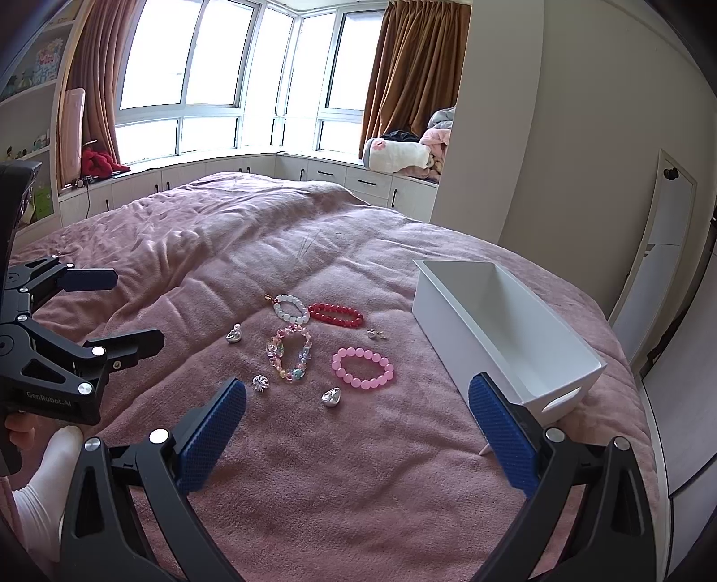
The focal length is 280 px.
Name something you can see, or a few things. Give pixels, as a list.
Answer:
- bay window (215,72)

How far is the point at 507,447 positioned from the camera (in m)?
0.07

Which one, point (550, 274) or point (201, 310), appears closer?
point (201, 310)

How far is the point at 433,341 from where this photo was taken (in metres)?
0.40

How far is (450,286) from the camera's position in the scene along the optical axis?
0.46 m

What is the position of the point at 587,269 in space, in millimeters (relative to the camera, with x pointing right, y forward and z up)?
(1222, 1086, 151)

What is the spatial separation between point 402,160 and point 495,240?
782 mm

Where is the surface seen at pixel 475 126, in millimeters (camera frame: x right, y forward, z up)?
(554, 1035, 812)

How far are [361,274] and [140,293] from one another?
41.6 centimetres

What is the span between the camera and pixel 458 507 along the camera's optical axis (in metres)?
0.19

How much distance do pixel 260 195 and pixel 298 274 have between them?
413mm

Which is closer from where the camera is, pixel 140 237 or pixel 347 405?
pixel 347 405

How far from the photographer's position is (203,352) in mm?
310

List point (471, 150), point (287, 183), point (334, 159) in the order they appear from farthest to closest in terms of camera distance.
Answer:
point (334, 159)
point (471, 150)
point (287, 183)

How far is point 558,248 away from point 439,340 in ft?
4.04

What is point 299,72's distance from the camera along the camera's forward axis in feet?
7.01

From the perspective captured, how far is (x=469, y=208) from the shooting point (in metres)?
1.24

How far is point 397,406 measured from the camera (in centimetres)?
30.0
